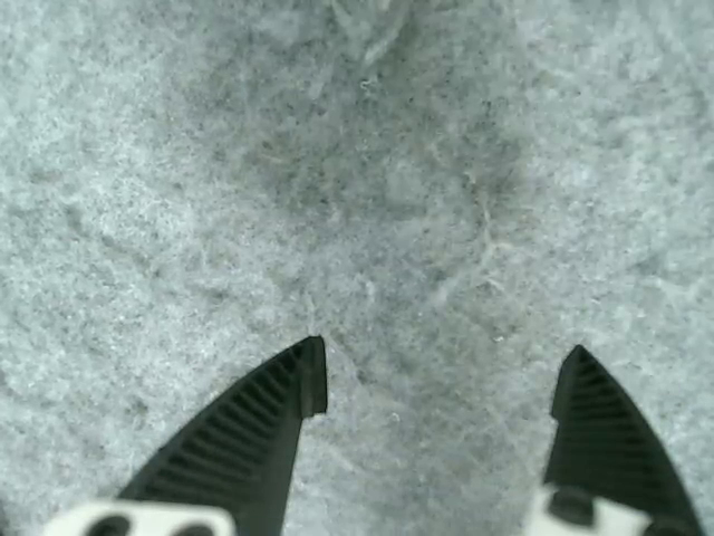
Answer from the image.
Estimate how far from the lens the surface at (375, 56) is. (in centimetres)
13.5 centimetres
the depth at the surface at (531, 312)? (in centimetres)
16.2 centimetres
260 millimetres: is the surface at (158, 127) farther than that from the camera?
no
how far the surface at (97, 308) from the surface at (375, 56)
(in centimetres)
11.6 centimetres
